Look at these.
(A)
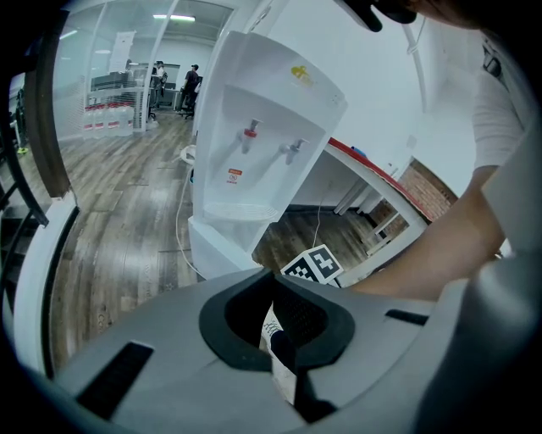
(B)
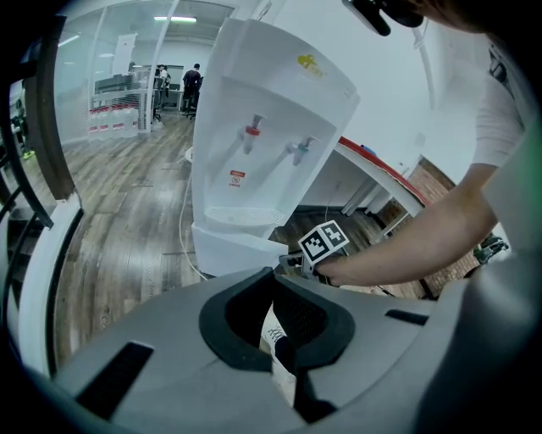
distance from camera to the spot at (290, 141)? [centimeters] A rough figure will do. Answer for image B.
That's 25 cm.
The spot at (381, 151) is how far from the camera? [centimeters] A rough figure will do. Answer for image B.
96 cm, roughly.
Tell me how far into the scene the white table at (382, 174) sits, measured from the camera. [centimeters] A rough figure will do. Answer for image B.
Close to 35 cm.
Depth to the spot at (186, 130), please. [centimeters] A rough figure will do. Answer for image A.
About 211 cm from the camera.
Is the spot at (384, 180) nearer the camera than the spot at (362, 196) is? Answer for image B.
yes
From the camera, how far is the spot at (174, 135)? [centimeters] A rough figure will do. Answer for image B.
The camera is 175 cm from the spot at (174, 135).
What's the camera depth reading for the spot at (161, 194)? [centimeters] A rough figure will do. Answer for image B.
83 cm from the camera.
